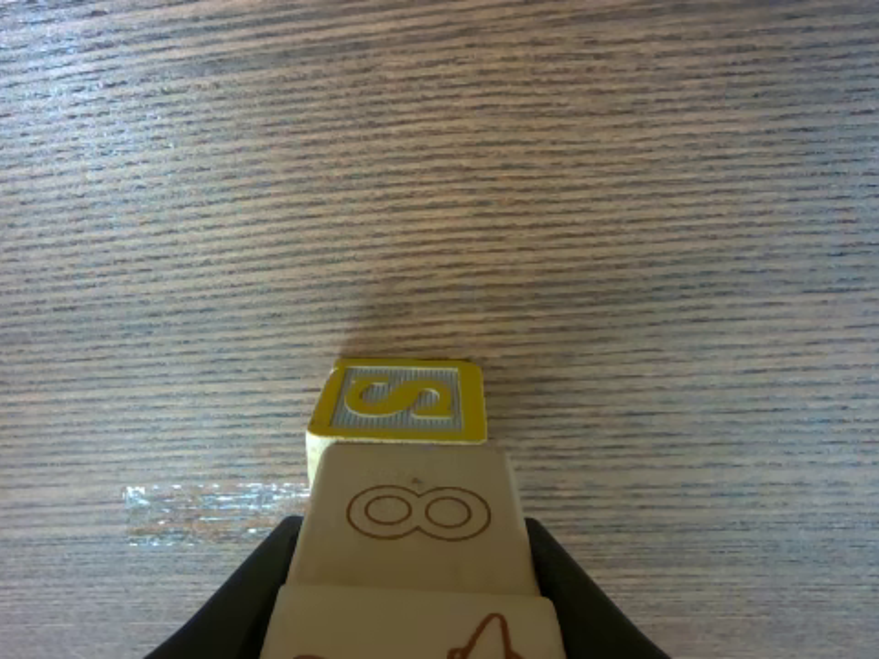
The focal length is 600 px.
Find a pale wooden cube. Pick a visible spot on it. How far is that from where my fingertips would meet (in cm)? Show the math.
Where the fingertips would meet: pixel (410, 545), depth ≈ 9.5 cm
Pale wooden cube: pixel (334, 621), depth ≈ 6.5 cm
Ahead = object depth - fingertip depth = 6.5 - 9.5 = -3.0 cm
Right of the fingertips ≈ -0.8 cm
Down from the fingertips ≈ -0.3 cm
Straight-line distance = sqrt(ahead^2 + right^2 + down^2) = sqrt((-3.0)^2 + (-0.8)^2 + (-0.3)^2) = 3.1 cm
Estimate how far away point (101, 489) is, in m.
0.141
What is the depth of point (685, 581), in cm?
14.3
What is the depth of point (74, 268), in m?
0.120
